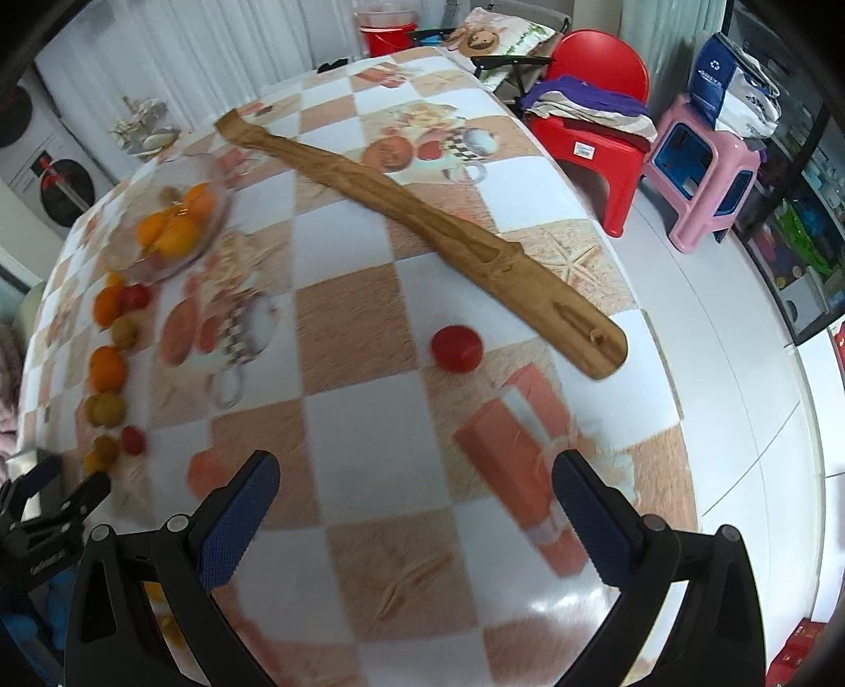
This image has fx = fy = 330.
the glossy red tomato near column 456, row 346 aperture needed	2.4 cm
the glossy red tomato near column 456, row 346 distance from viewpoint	14.3 cm
